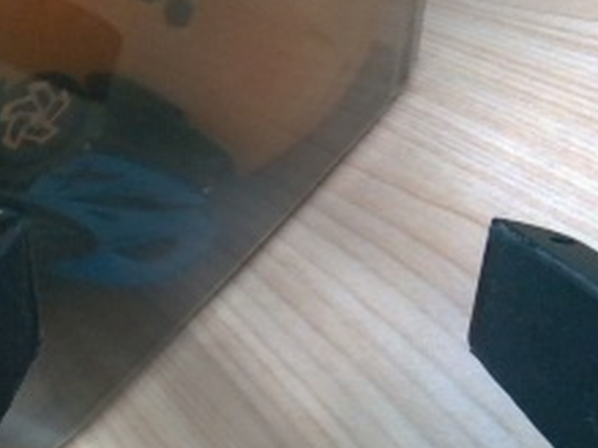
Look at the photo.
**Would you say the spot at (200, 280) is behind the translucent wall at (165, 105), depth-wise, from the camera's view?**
yes

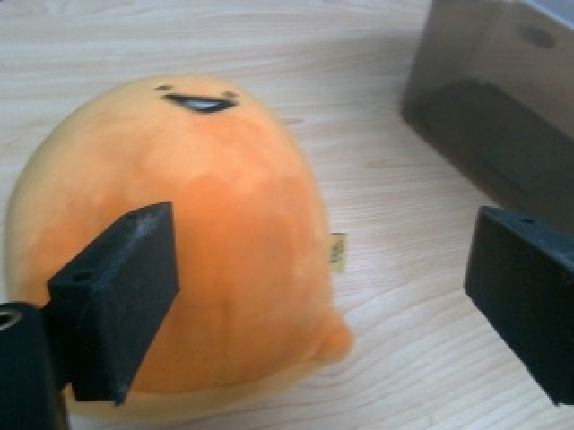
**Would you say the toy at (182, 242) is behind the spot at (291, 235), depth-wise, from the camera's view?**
no

